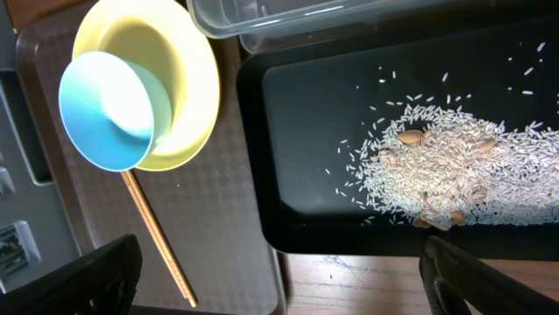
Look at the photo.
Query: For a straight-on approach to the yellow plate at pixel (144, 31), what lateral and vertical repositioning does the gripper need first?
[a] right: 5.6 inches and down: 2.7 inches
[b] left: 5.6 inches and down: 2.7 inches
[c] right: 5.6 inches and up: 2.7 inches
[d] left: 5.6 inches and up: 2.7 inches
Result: d
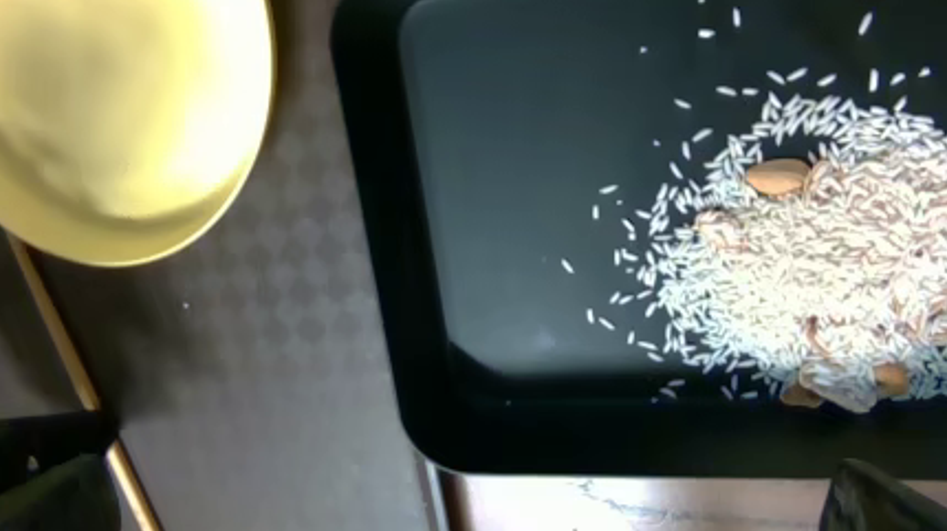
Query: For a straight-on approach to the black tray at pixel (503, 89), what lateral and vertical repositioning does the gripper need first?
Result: right: 0.6 inches and up: 0.7 inches
